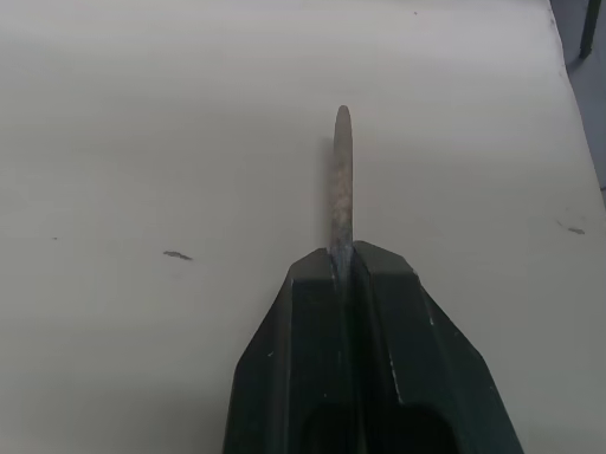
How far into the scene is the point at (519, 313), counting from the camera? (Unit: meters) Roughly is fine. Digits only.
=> 0.11
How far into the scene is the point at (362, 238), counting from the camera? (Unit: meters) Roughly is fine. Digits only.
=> 0.11
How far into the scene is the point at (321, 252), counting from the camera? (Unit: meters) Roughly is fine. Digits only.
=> 0.09
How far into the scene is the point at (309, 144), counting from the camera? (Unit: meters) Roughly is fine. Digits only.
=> 0.13
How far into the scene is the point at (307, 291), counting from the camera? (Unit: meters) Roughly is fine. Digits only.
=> 0.07
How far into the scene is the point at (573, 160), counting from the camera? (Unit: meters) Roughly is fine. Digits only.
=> 0.14
